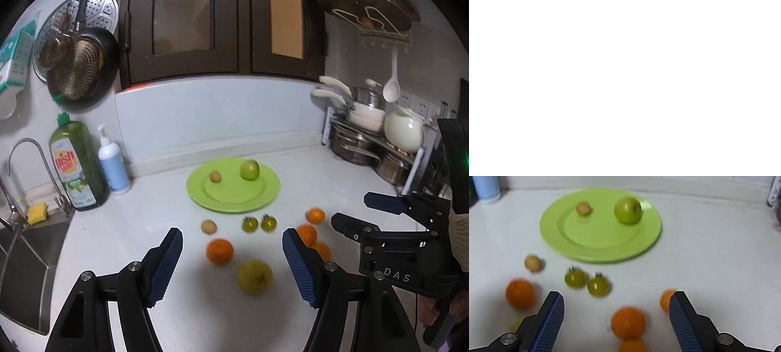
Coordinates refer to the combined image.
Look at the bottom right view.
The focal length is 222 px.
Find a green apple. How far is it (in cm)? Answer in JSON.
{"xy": [628, 210], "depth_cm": 38.9}
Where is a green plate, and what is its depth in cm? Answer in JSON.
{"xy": [559, 236], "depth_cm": 37.0}
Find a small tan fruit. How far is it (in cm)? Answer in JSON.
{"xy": [584, 207], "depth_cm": 42.2}
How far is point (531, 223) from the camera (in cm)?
41.8
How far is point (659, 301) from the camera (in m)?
0.29
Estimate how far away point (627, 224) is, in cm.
41.1
